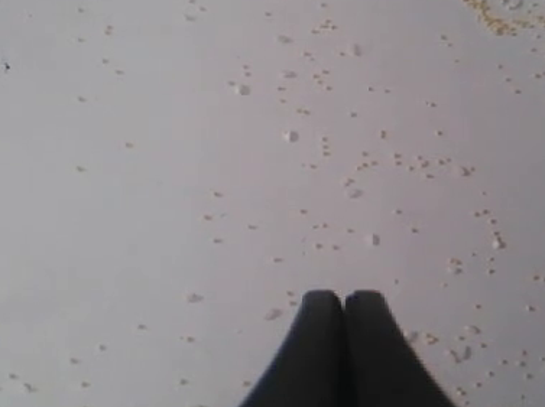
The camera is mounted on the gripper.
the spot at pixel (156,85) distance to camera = 26 cm
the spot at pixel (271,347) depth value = 26 cm
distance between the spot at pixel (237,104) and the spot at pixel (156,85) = 3 cm
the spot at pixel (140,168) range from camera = 26 cm
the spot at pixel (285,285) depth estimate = 26 cm
